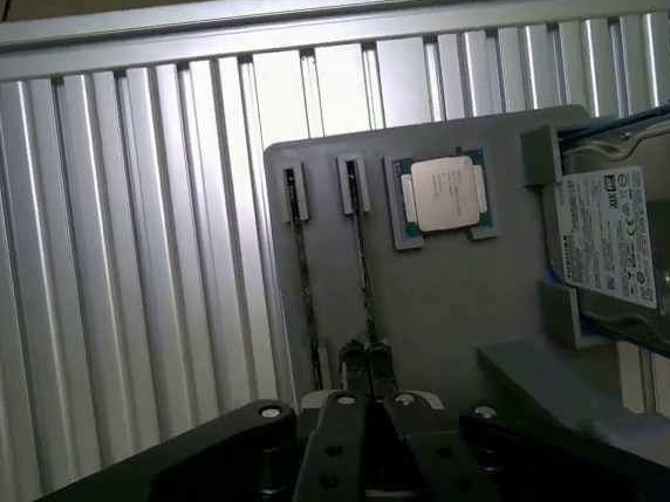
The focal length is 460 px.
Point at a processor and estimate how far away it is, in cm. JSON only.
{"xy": [438, 191], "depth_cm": 27.4}
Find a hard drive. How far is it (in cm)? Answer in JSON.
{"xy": [616, 239], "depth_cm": 21.3}
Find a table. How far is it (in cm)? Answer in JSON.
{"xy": [106, 246], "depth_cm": 29.3}
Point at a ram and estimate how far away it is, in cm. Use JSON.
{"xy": [361, 246], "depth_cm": 27.1}
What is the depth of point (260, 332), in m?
0.296
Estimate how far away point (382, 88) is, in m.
0.293
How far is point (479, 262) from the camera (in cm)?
28.8
